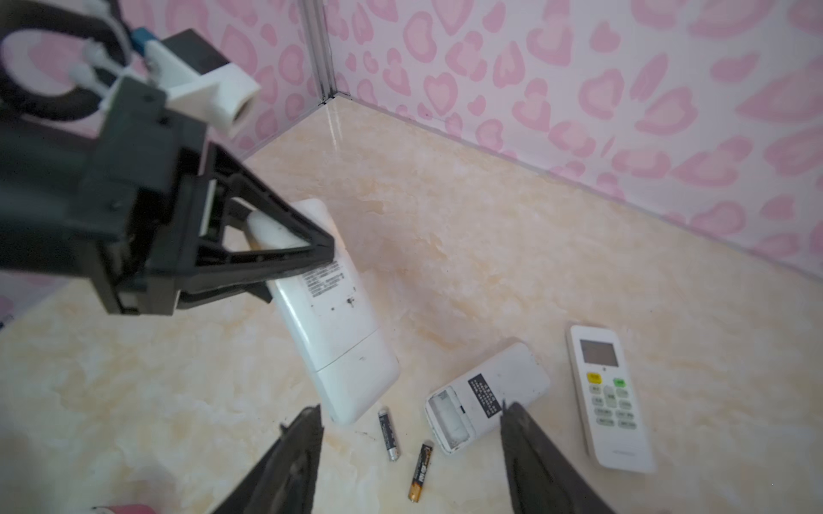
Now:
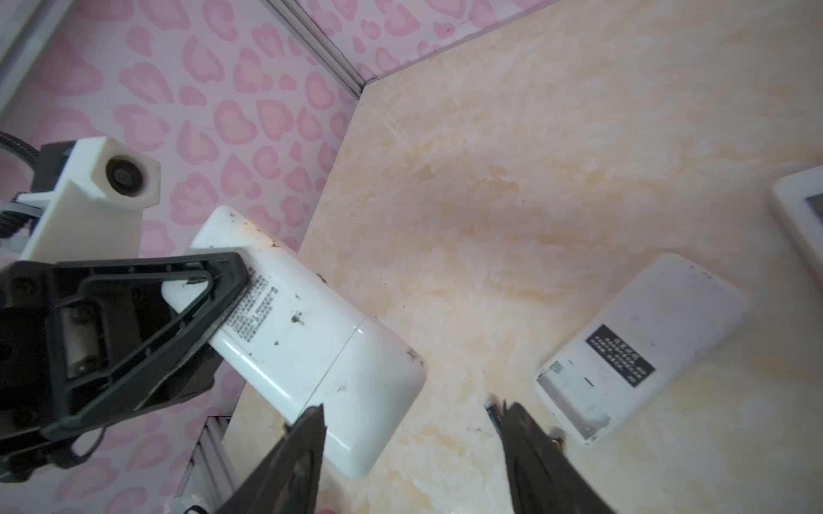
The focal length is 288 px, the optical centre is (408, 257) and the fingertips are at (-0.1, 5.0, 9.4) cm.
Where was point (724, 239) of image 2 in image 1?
[544, 346]
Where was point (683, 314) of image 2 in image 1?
[522, 380]
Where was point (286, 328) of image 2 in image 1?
[342, 303]
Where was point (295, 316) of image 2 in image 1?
[350, 299]
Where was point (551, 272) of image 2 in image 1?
[453, 328]
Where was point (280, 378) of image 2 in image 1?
[325, 334]
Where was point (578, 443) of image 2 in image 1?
[444, 451]
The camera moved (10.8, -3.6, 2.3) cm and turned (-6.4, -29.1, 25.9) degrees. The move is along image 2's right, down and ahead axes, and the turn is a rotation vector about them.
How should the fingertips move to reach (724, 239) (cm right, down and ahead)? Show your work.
Same point in image 1: (544, 346)
Lens distortion: small
Corrected for the turn = (544, 346) rotated by (6.4, 29.1, -25.9) degrees = (838, 202)
Parallax in x = 838 − 724 = 114 px
Pixels from centre = 838 − 408 = 430 px
Depth = (focal length × move right − pixels from centre × move ahead) / parallax = (288 × 10.8 − 430 × 2.3) / 114 = (3110.4 − 989) / 114 = 2121.4 / 114 = 18.6 cm
Right of the camera = (x − centre x) × depth / focal length = (724 − 408) × 18.6 / 288 = 20.4 cm
Down from the camera = (y − centre y) × depth / focal length = (239 − 257) × 18.6 / 288 = -1.2 cm
Offset = (right, down, depth) − fingertips = (20.4, -1.2, 18.6) − (-0.1, 5.0, 9.4) = (20.5, -6.2, 9.2) cm
Would closing now pinch that exact spot? no
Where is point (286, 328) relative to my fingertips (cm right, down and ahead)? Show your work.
Same point in image 1: (342, 303)
Lens distortion: small
Corrected for the turn = (342, 303) rotated by (6.4, 29.1, -25.9) degrees = (507, 263)
Parallax in x = 507 − 286 = 221 px
Pixels from centre = 507 − 408 = 99 px
Depth = (focal length × move right − pixels from centre × move ahead) / parallax = (288 × 10.8 − 99 × 2.3) / 221 = (3110.4 − 227.7) / 221 = 2882.7 / 221 = 13.0 cm
Right of the camera ≈ -5.5 cm
Down from the camera ≈ 3.0 cm
Offset = (right, down, depth) − fingertips = (-5.5, 3.0, 13.0) − (-0.1, 5.0, 9.4) = (-5.4, -2.0, 3.6) cm
Would closing now pinch that exact spot? no
